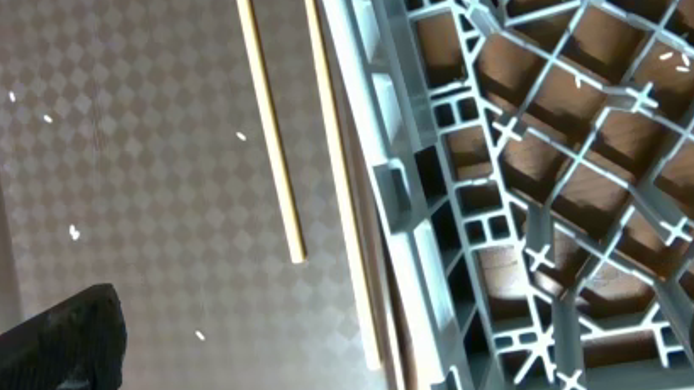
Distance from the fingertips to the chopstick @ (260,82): 270 millimetres.
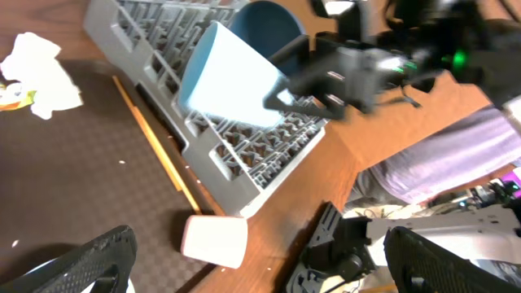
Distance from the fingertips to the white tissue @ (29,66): 449 millimetres.
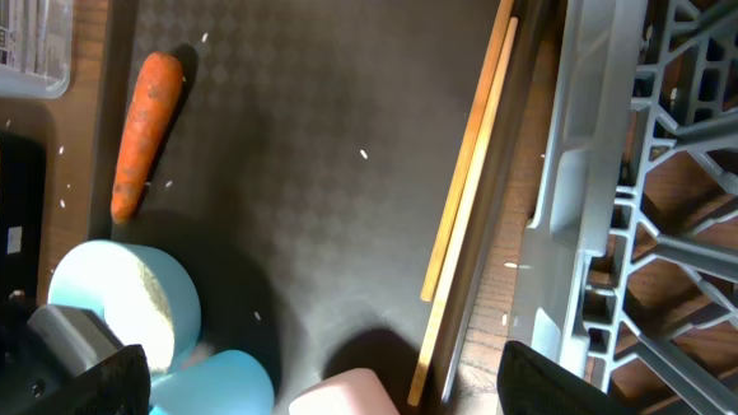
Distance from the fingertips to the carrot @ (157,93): 258 millimetres.
